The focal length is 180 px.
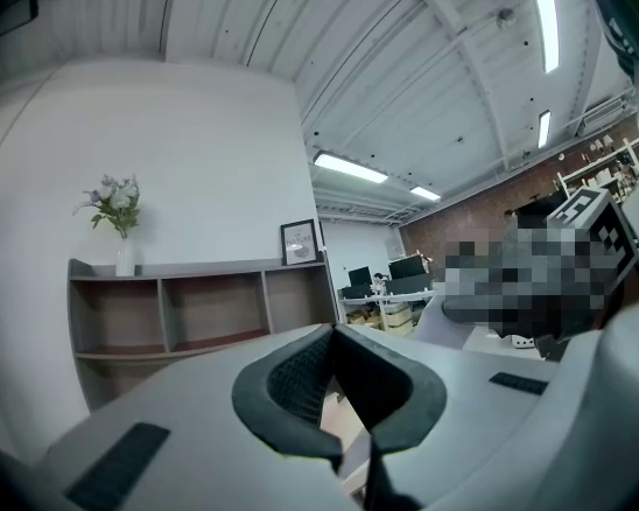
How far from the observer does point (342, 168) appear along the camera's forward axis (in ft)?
6.41

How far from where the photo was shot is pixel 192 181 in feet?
2.05

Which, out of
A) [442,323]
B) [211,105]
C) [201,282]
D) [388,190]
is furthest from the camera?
[388,190]

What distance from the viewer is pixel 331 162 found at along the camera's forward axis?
1818mm

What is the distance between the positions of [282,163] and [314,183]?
2117 millimetres

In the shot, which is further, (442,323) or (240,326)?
(240,326)

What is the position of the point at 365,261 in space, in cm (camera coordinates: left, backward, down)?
(-122.0, -457.8, 18.0)

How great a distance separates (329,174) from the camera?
106.81 inches

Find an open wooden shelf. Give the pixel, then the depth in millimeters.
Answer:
(190,317), 534 millimeters

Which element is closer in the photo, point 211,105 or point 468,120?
point 211,105

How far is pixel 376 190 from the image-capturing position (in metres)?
3.49

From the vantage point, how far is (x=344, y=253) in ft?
14.25

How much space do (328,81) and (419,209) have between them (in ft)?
15.01

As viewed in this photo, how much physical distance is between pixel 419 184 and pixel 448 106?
7.217 feet

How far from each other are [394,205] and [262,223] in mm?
4173

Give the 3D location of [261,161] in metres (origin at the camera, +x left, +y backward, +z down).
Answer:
(0.304, -0.818, -0.478)

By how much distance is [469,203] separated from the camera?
3767 millimetres

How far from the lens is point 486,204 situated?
11.133ft
